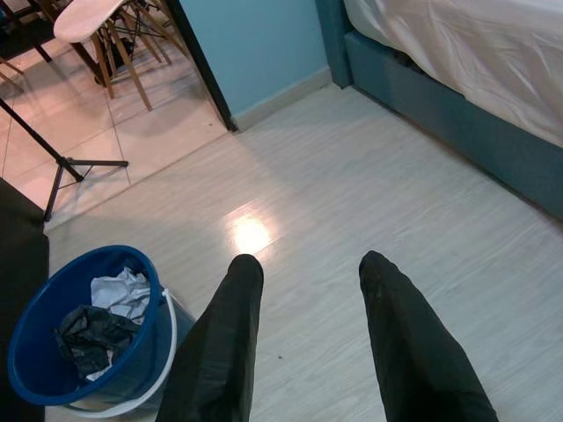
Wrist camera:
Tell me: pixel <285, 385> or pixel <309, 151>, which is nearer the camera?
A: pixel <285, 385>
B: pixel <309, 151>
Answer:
A
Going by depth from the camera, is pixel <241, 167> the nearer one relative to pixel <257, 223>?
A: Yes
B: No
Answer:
B
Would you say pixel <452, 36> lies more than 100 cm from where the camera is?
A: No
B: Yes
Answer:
A
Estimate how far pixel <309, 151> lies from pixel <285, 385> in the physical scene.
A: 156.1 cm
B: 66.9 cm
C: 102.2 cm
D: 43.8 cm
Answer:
B
